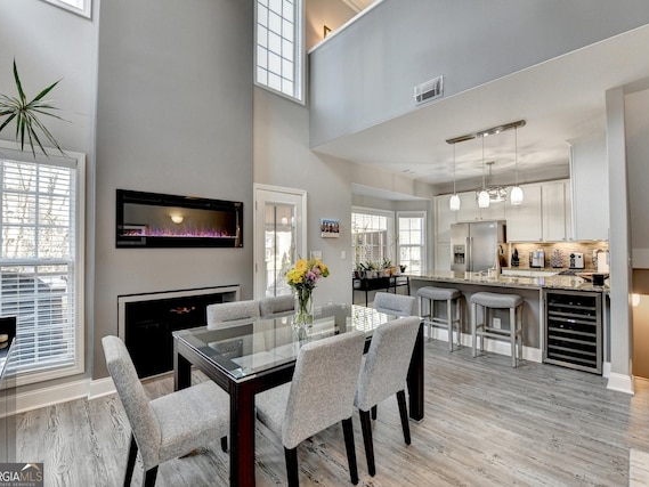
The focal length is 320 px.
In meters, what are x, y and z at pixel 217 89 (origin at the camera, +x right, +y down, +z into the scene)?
(-1.21, -1.74, 3.70)

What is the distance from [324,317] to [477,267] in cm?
469

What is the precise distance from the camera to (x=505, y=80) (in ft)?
8.83

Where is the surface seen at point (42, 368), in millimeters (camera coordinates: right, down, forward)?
(-2371, 1058, 2814)

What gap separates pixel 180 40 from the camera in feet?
11.3

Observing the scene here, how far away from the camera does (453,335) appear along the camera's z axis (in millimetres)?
4280

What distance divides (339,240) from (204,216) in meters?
2.17

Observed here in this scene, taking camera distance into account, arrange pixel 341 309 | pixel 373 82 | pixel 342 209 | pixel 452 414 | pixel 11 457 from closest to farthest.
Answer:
1. pixel 11 457
2. pixel 452 414
3. pixel 341 309
4. pixel 373 82
5. pixel 342 209

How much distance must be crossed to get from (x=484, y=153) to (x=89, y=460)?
18.0 ft

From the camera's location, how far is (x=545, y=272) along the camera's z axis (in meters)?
5.73

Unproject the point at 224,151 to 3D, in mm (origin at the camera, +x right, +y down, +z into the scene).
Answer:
(-1142, -1056, 3736)

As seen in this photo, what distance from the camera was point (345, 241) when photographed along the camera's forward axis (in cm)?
519

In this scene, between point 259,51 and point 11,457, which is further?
point 259,51

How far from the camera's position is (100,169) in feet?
9.70

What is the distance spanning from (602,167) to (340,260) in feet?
12.0

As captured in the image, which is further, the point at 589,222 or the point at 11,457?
the point at 589,222

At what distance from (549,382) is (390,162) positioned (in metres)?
3.75

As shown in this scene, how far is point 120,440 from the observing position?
227cm

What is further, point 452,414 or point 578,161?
point 578,161

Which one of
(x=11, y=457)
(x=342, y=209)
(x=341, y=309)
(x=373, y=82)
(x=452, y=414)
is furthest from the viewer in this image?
(x=342, y=209)

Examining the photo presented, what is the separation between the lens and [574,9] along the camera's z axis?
2274 mm

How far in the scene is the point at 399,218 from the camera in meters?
7.50

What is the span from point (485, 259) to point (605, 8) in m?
4.66
